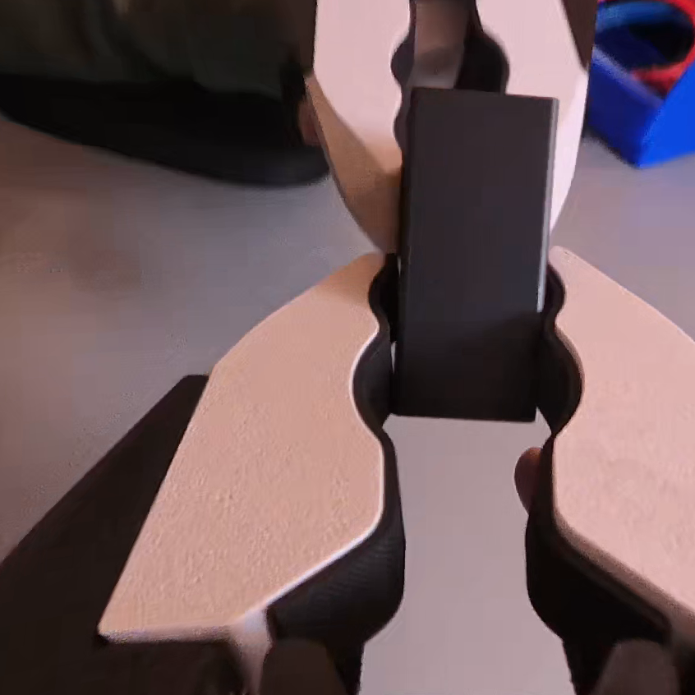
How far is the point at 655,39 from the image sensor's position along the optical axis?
465 mm

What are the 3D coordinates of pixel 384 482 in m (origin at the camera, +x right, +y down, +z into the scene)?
(0.006, 0.015, 0.079)

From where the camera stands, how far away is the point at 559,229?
0.342 metres

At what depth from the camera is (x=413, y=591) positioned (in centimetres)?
22.3

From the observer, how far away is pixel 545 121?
9.8 centimetres

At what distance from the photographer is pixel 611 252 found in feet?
1.098

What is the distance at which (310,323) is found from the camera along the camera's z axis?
10.8 cm

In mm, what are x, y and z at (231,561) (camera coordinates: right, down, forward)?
(-11, 22, 74)

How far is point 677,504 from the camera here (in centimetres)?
7.0

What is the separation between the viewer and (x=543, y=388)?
102mm

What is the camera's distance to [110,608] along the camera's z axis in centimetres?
7.2

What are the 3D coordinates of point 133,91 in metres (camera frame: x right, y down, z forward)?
(-0.102, -0.132, 0.352)

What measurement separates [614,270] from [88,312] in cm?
24.5
